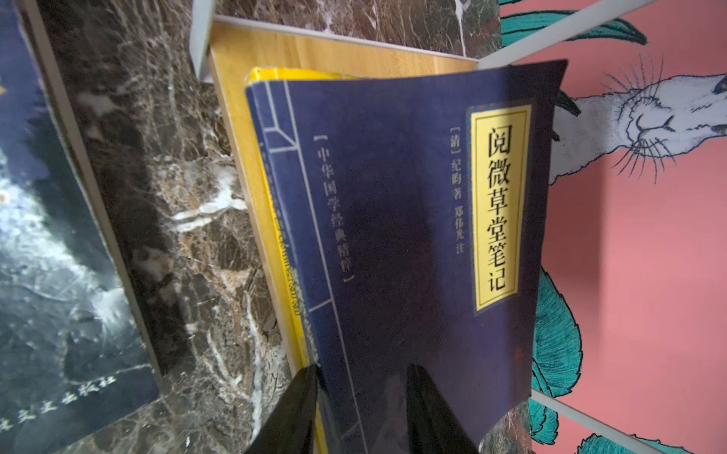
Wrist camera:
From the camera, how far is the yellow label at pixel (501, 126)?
Maybe 11.4 centimeters.
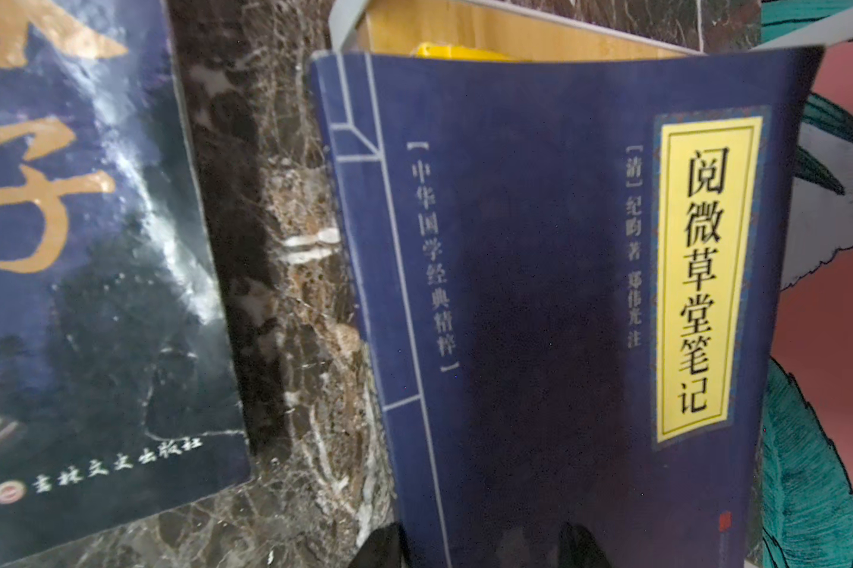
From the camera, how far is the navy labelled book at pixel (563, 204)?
Maybe 10.4 centimeters.
